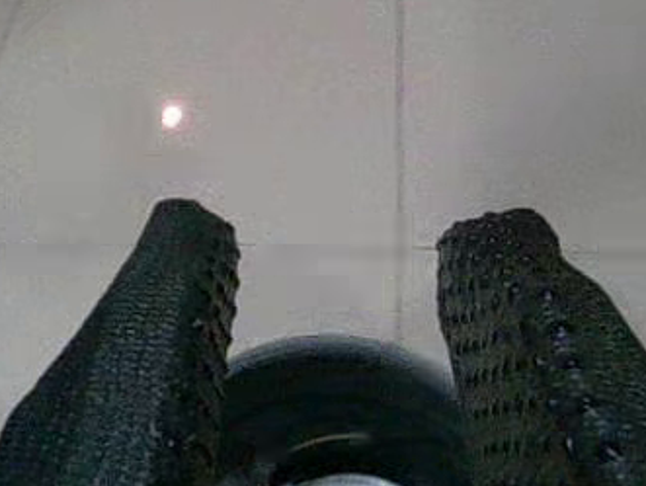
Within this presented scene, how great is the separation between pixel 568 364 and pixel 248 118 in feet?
2.77

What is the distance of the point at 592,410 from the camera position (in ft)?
0.21

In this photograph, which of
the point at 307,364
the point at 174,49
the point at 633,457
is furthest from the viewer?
the point at 174,49

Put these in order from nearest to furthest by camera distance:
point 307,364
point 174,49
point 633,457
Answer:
point 633,457
point 307,364
point 174,49

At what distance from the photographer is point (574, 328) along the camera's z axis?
0.07 m

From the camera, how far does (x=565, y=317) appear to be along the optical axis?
72 mm

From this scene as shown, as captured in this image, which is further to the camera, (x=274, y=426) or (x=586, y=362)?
(x=274, y=426)

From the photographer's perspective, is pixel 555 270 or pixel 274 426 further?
pixel 274 426

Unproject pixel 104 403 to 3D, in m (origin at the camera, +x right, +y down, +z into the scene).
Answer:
(-0.017, 0.012, 0.062)

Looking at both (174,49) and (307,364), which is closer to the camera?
(307,364)

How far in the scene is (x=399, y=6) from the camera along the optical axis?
0.94 m

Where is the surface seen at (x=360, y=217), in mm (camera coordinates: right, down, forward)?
(38, -27, 820)

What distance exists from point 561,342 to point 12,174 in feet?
2.99

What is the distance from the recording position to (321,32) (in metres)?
0.94

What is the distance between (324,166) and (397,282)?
6.12 inches

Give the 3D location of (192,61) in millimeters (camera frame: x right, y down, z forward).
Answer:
(-159, -221, 942)

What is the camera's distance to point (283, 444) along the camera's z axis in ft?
2.01

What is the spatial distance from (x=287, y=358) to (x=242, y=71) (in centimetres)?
51.5

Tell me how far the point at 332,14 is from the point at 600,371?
36.48 inches

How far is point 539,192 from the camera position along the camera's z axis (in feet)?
2.65

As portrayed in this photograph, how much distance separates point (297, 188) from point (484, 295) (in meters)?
0.76

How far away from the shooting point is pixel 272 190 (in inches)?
33.32

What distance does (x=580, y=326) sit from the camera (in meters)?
0.07
